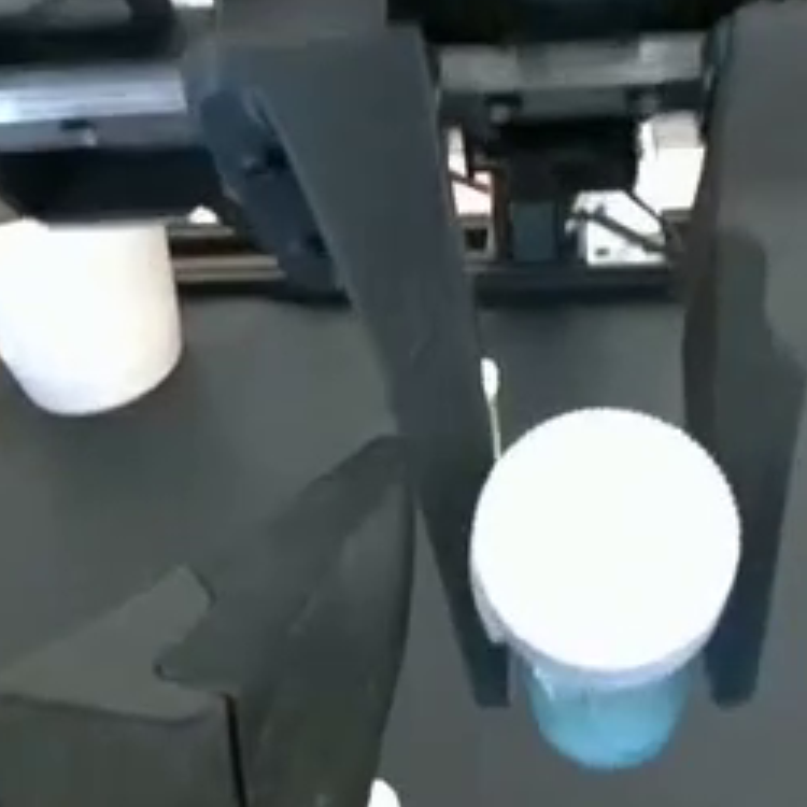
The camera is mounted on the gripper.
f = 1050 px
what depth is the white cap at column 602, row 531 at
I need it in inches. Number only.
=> 4.3
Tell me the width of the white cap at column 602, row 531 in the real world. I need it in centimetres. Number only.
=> 2.7
